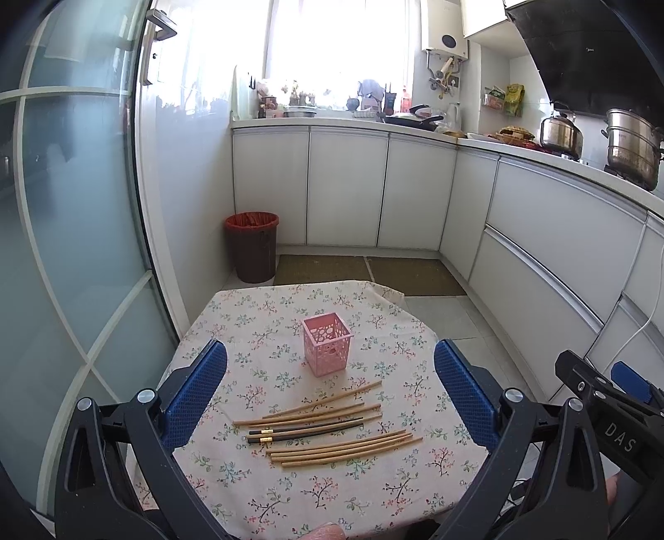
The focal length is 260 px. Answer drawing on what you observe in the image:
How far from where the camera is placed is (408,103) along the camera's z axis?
151.1 centimetres

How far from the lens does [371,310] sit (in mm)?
676

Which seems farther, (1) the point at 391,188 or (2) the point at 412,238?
(2) the point at 412,238

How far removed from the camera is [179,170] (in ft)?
2.232

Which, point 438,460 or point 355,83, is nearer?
point 438,460

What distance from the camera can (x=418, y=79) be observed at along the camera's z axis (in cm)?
140.9

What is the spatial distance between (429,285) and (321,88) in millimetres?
1534

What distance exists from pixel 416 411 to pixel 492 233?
87.9cm

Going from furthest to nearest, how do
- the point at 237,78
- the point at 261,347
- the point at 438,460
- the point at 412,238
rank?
the point at 412,238 → the point at 237,78 → the point at 261,347 → the point at 438,460

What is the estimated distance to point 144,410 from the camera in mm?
56

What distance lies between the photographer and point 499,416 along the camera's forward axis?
2.36 inches

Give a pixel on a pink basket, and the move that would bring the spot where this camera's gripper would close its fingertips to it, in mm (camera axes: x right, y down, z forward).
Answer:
(326, 345), offset (-10, 96, 311)

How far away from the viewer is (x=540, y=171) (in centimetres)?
61.9

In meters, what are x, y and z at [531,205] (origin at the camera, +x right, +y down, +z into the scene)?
(0.720, -0.240, 0.696)

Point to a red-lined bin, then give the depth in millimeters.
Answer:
(252,245), 1123 millimeters

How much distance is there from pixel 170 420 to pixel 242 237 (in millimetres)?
1112

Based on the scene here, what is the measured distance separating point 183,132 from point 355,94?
1.375 meters

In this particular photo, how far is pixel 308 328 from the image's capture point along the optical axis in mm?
462

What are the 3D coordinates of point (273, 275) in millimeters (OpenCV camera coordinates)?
(-302, 17, 1298)
